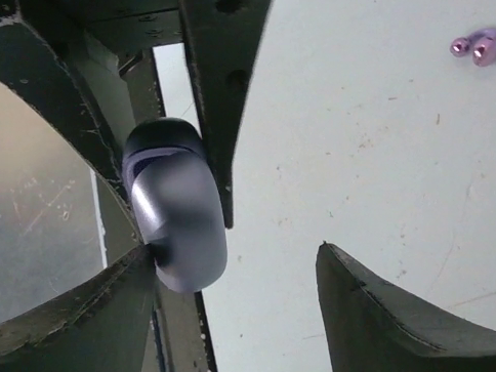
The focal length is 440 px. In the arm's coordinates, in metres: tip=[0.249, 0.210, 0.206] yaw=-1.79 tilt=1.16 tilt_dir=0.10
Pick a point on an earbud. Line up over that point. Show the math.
Earbud: pixel (483, 41)
Spot straight below the gripper: (400, 266)
Offset right in the picture ≈ 0.066 m
Offset up in the picture ≈ 0.142 m
Picture right, in the arm's axes = (cos(yaw), sin(yaw)) = (cos(-1.79), sin(-1.79)) = (-0.217, -0.976)
Picture up, in the arm's axes = (-sin(yaw), cos(yaw)) = (0.976, -0.217)
Move = offset right × picture right + offset up × picture up = 0.066 × (-0.217, -0.976) + 0.142 × (0.976, -0.217) = (0.124, -0.095) m
Goal = tip + move = (0.249, 0.210) + (0.124, -0.095) = (0.373, 0.115) m
Distance to move = √(0.124² + (-0.095)²) = 0.156 m
Lined up already (within 0.02 m)? 0.156 ≥ 0.02, so no
